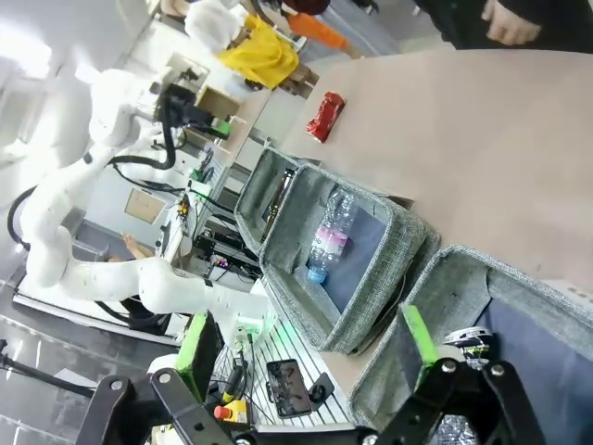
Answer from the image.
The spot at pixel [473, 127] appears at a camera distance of 43.5 cm.
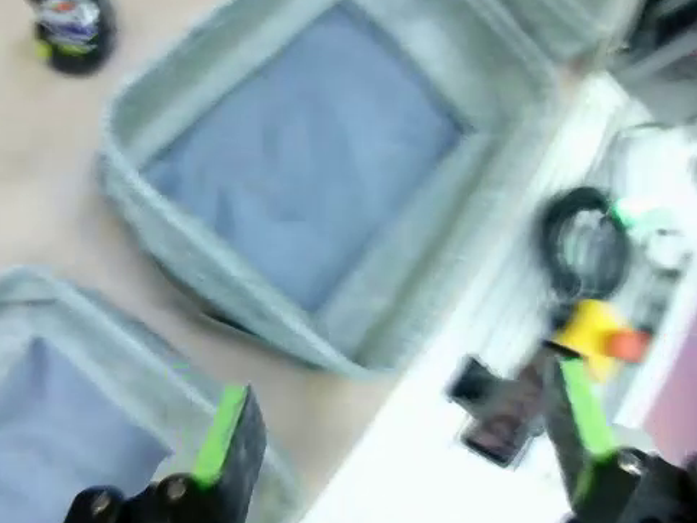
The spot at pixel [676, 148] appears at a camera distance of 59.2 cm.
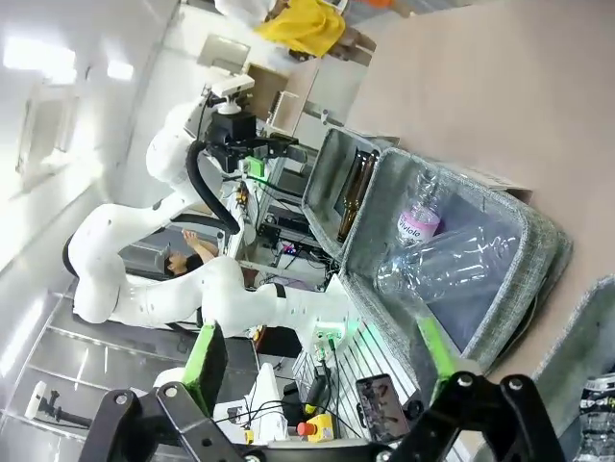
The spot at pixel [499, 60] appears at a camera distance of 43.1 cm.
